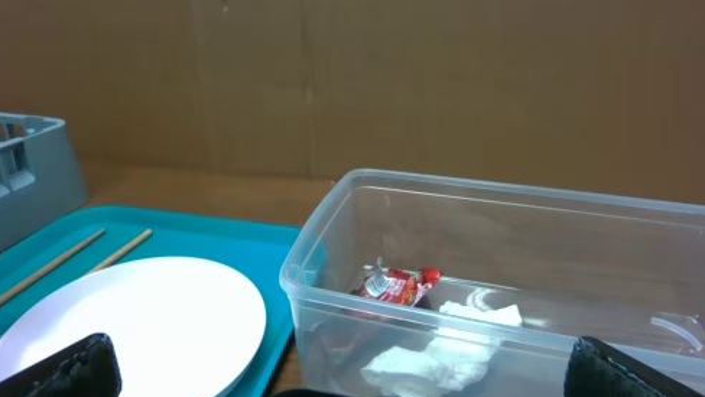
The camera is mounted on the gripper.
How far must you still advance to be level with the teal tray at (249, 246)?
0.340 metres
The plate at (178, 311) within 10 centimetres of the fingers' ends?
no
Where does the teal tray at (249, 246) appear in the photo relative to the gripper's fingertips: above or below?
above
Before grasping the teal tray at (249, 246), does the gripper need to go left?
yes
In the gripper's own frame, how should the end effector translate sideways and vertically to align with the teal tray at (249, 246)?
0.095 metres left; 0.182 metres down
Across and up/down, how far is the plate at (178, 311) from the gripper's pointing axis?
0.132 metres left; 0.176 metres down
